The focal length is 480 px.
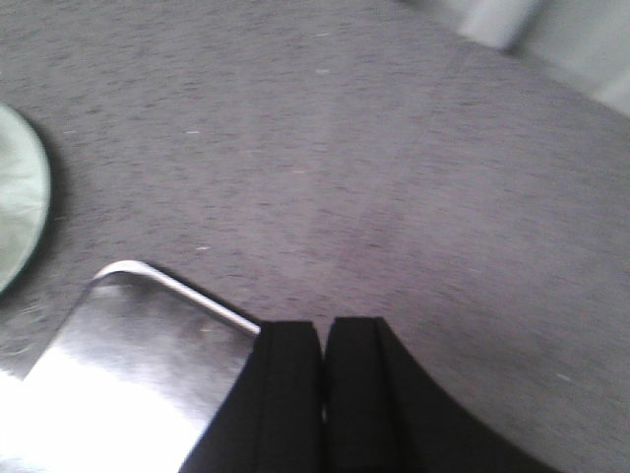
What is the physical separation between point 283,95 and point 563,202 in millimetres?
242

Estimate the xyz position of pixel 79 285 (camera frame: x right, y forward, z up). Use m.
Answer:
(-0.161, 0.339, -0.042)

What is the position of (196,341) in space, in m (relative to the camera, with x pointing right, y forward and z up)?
(-0.071, 0.298, -0.071)

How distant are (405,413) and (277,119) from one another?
0.343 m

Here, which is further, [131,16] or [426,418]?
[131,16]

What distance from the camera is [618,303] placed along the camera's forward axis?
369 mm

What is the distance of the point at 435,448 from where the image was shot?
0.216ft

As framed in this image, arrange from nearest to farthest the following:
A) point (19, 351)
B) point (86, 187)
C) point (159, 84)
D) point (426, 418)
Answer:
point (426, 418) → point (19, 351) → point (86, 187) → point (159, 84)

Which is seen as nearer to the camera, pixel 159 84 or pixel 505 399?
pixel 505 399

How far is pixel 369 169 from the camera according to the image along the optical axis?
1.270ft

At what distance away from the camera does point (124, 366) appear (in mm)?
298

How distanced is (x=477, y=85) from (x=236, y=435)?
1.346 ft

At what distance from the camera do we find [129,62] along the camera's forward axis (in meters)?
0.399

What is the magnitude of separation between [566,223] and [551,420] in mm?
149

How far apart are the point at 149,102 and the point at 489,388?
334mm

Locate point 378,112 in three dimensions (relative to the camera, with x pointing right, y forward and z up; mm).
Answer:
(56, 404, 93)

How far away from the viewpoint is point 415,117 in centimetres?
40.6

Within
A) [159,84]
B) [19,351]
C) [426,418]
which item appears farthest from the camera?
[159,84]

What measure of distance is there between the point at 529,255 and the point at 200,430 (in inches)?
10.51

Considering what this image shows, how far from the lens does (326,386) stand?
0.294ft

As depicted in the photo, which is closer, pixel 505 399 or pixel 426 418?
pixel 426 418

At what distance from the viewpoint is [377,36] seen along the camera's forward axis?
0.427 m

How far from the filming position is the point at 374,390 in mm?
86
